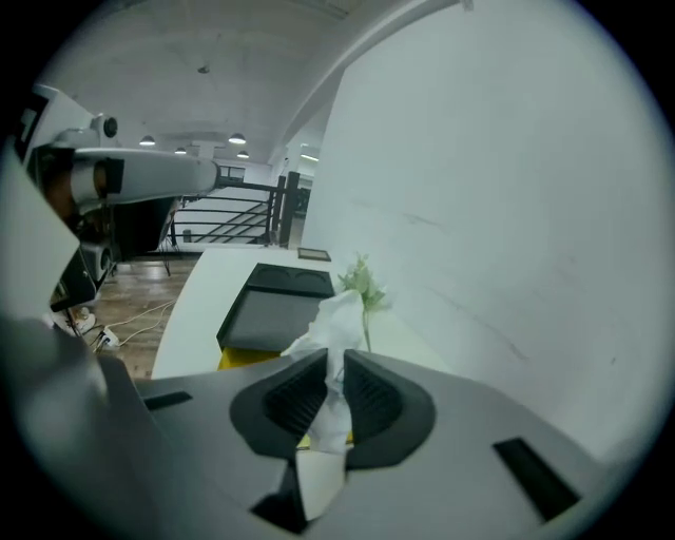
Looking at this photo, what's the depth of point 431,275? Measure in centimetres. Digits only.

38.3

which one closer to camera, point 459,267 or point 195,267?

point 459,267

Which object, point 200,263 or point 277,219, has more distance to the camera?

point 277,219

does point 423,345 sit closer to the lens than point 379,222 does
True or false?

True.

What's the 3D distance point 459,267 to point 379,222? Measure in centimetres. Digits only.

32.1

how far between point 195,267 and point 431,275
Measure in centimetres. Digits only.

71.1

